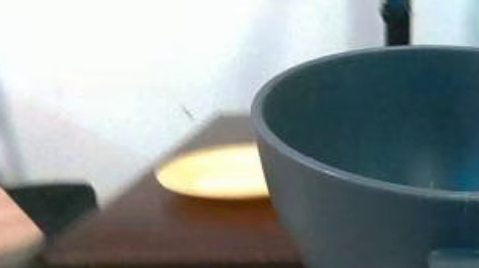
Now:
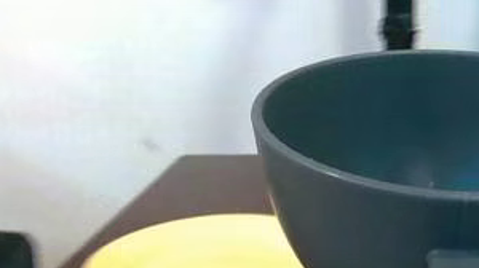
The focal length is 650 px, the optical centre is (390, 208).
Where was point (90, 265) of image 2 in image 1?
[158, 174]
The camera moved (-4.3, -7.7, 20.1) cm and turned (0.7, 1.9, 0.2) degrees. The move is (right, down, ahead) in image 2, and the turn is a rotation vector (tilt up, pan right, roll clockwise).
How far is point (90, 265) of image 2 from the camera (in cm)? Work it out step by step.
In image 1: (158, 174)
Lens distortion: small
With the camera's turn undone = (158, 174) rotated by (-0.7, -1.9, -0.2) degrees = (133, 182)
Shift in y = 182 - 265 = -83 px
Pixels from centre = 182 - 208 = -26 px
Depth = (focal length · move down - pixels from centre · move ahead) / shift = (650 · (-7.7) - (-26) · 20.1) / (-83) = (-5005 - (-522.6)) / (-83) = -4482.4 / (-83) = 54.0 cm
